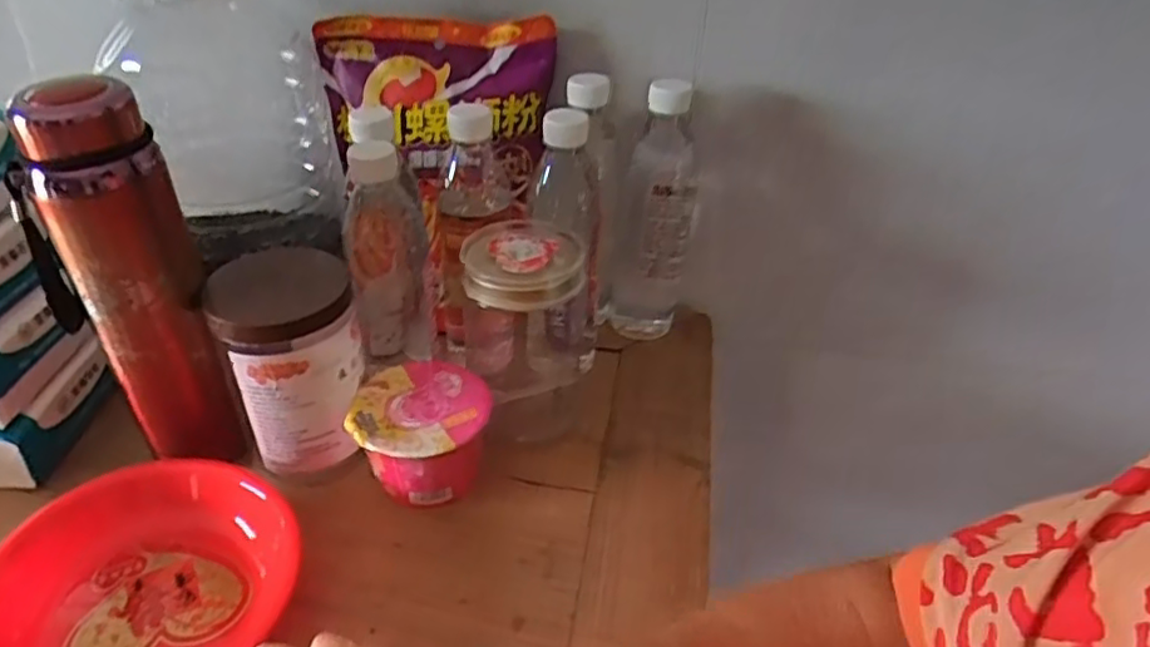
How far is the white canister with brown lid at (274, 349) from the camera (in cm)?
54.4
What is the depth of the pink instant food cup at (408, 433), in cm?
54.9
